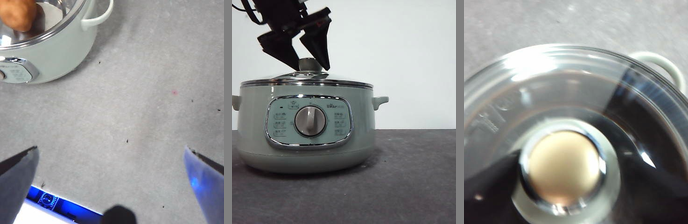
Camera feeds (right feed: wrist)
point <469, 170> compared to the pale knob located at <563, 168>, nearer	pale knob located at <563, 168>
range point <469, 170> to the pale knob located at <563, 168> (mm)	77
3D distance between point <685, 120> and point <559, 126> (mm)	96
point <559, 126> depth from viewpoint (mm)	124
point <510, 64> distance from viewpoint (mm)	164
point <633, 67> vs point <543, 29> farther	point <543, 29>
